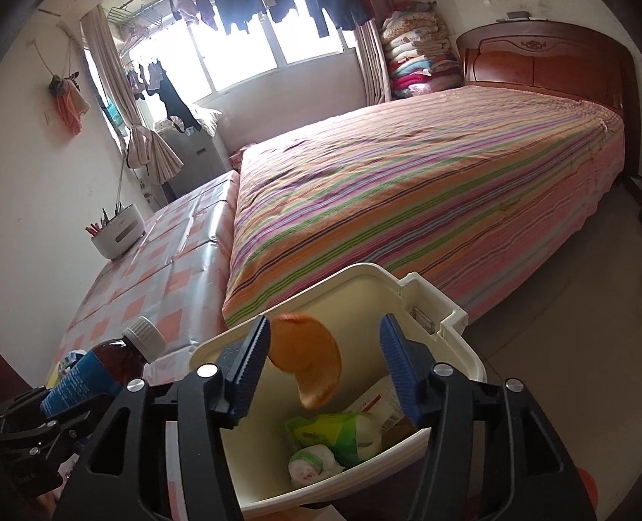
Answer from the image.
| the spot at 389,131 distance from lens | 0.68 m |
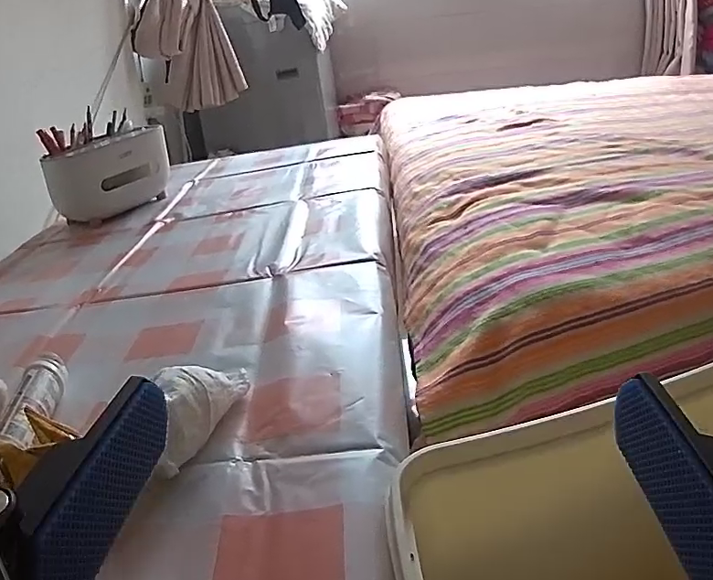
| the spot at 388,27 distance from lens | 2.57 m |
